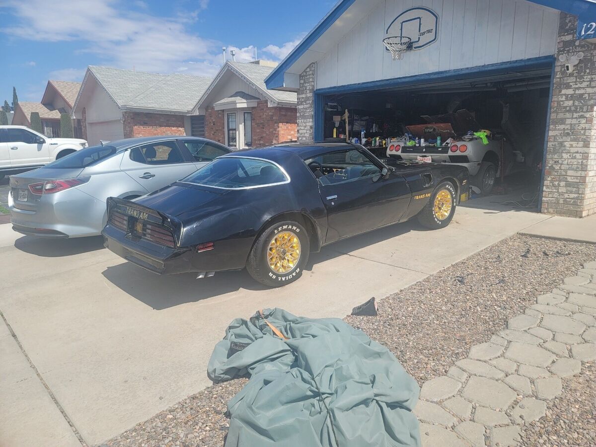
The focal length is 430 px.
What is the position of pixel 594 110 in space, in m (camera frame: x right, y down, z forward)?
(4.94, -1.88, 7.19)

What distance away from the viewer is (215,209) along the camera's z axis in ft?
14.0

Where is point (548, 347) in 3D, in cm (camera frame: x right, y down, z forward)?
(195, 96, 336)

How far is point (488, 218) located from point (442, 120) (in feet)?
13.9

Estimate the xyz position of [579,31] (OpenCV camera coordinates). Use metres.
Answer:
(4.33, -2.96, 6.64)

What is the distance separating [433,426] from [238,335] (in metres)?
1.57

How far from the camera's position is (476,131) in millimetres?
10625

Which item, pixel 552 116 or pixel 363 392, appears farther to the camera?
pixel 552 116

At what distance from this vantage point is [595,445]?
7.54 ft

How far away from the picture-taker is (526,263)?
530cm

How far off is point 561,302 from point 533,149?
10309 millimetres

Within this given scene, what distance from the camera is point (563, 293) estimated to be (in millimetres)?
4379

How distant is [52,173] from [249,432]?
537 centimetres

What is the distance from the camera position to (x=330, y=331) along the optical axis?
10.5 feet

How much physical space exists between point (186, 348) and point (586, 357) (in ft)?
10.0

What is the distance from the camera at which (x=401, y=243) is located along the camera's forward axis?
20.6 feet

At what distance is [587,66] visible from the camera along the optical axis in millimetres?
7109

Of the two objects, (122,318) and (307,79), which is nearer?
(122,318)

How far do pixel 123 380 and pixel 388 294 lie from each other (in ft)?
8.50

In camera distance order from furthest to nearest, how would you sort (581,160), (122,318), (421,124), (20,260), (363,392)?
(421,124)
(581,160)
(20,260)
(122,318)
(363,392)

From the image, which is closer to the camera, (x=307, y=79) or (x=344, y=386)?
(x=344, y=386)

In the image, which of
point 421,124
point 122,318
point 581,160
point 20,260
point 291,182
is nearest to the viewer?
point 122,318

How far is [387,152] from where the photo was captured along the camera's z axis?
457 inches
